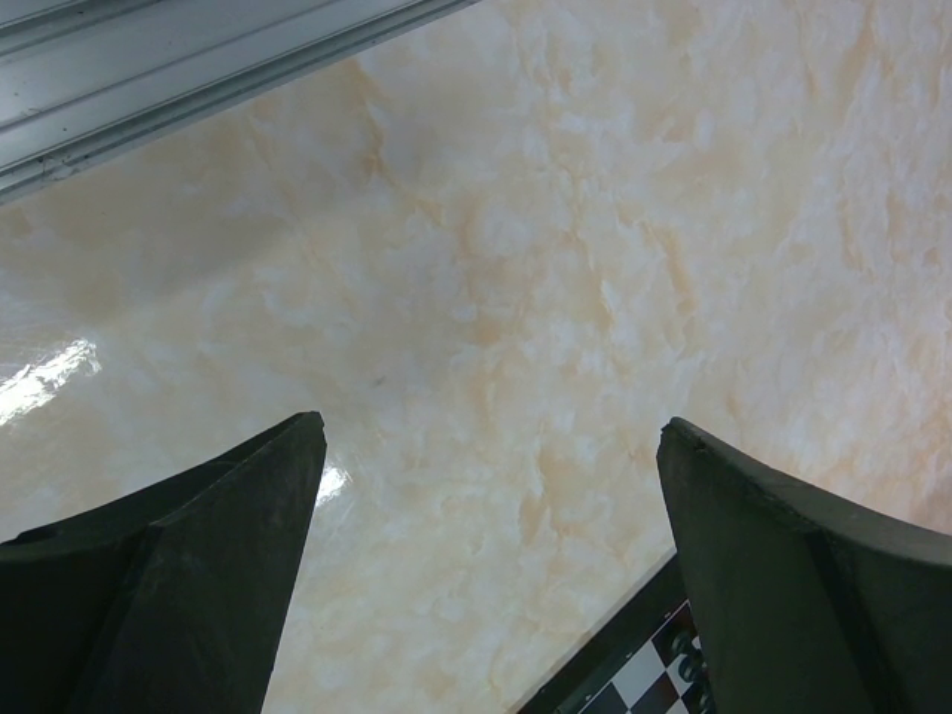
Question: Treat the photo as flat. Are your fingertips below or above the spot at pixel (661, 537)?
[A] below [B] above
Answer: [B]

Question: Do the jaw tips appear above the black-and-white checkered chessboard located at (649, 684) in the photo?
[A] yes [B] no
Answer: [A]

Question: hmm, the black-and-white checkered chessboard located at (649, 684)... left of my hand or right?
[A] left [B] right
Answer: [B]

